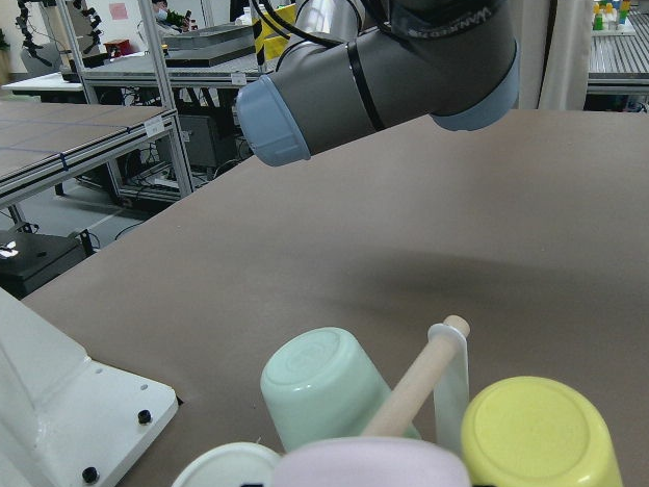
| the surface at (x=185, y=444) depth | 408 mm |
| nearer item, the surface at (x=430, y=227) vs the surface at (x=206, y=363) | the surface at (x=206, y=363) |
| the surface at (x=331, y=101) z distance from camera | 411 mm |
